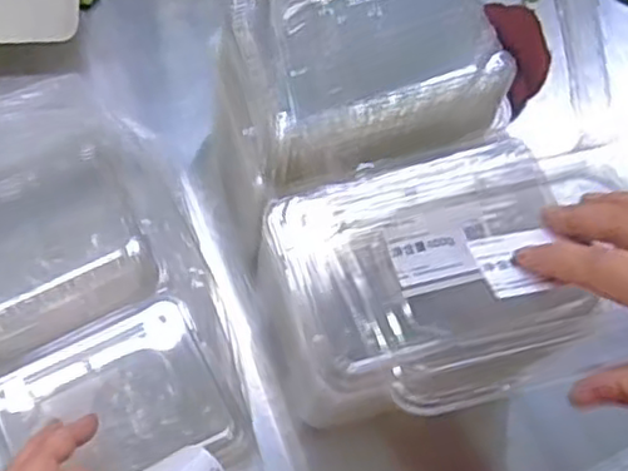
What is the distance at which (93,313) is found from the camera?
1.859 ft

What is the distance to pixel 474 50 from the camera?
1.654 ft

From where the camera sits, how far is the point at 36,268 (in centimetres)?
57.9

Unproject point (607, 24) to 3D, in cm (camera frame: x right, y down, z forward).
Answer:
(24.6, -18.3, 74.3)

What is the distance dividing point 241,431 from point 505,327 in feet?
0.618

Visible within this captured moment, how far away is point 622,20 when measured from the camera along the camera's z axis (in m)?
0.751

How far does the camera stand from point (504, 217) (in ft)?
1.610

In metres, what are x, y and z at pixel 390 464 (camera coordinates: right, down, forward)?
(0.069, 0.225, 0.780)

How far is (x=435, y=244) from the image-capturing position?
0.470 metres

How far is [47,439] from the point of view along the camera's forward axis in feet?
1.472

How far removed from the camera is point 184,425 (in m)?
0.527

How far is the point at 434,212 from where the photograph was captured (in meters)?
0.481

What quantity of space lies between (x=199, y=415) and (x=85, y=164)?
0.673ft

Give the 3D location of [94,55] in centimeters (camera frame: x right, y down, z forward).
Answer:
(-20.5, -16.7, 69.7)

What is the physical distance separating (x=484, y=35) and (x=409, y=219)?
0.125 m
